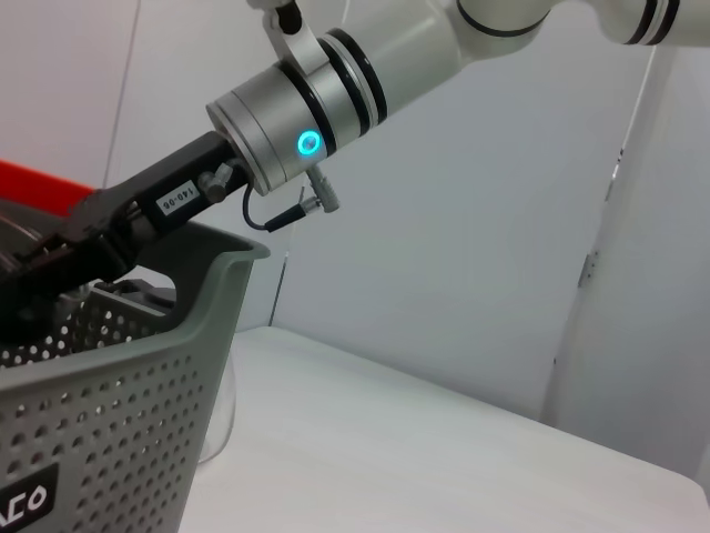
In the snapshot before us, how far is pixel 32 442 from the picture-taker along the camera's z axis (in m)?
0.243

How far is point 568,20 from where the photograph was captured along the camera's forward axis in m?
0.852

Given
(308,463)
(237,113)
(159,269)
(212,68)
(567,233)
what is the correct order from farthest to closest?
(567,233)
(212,68)
(308,463)
(159,269)
(237,113)

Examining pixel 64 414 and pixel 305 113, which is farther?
pixel 305 113

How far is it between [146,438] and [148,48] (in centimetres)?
41.3

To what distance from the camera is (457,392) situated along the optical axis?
3.020 ft

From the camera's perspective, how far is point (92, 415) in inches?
10.67

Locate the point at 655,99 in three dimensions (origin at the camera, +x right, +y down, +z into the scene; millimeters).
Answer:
(380, -213, 845)

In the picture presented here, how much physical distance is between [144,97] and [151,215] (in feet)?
1.098

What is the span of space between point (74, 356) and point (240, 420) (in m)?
0.398

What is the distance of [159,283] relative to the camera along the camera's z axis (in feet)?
2.364

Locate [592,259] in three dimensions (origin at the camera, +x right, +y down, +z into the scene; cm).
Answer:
(31.6, -1.5, 87.8)

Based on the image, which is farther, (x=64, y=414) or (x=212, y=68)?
(x=212, y=68)

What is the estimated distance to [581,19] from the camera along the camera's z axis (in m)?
0.849

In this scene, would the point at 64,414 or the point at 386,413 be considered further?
the point at 386,413

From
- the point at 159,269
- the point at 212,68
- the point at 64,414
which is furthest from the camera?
the point at 212,68

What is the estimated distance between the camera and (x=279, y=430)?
63.3 cm

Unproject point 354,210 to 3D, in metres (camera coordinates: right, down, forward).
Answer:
(0.009, -0.085, 0.946)

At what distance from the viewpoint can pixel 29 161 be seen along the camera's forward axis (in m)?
0.531

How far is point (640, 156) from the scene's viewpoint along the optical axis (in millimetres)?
854

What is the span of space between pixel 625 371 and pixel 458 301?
228mm

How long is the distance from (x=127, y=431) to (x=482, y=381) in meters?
0.679

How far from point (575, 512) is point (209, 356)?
16.72 inches
